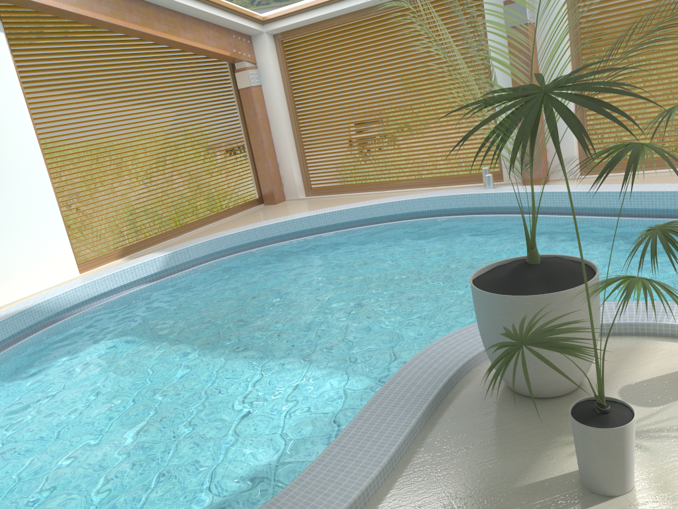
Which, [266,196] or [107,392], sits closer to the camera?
[107,392]

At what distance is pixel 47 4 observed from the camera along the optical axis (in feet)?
24.6

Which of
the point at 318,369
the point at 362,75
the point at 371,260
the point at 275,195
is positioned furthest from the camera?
the point at 275,195

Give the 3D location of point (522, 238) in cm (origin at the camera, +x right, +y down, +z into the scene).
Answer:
(218, -19, 696)

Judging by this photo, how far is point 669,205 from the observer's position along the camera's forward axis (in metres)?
6.53

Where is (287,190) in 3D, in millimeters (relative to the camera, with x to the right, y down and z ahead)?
(-987, -1228, 11289)

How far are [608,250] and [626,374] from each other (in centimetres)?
307

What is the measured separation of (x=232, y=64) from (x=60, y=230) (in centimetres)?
469

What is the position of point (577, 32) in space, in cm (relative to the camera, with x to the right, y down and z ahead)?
(323, -300, 795)

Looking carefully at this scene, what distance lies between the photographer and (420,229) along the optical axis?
827 centimetres

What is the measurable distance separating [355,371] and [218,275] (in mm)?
3947

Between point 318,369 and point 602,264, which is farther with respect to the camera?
point 602,264

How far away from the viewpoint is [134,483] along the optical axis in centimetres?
356

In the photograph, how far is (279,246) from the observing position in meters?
8.91

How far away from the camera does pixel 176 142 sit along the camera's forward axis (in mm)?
15405

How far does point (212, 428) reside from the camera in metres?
4.01

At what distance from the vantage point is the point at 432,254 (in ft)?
22.9

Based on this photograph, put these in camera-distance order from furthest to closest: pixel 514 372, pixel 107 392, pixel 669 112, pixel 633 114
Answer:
pixel 633 114 > pixel 107 392 > pixel 669 112 > pixel 514 372

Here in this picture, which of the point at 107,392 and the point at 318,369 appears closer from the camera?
the point at 318,369

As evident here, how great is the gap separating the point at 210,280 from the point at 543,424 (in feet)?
18.3

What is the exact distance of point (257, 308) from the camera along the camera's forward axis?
6288 millimetres

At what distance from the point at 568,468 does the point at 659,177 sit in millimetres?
6135

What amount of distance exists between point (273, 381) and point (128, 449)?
1.13m
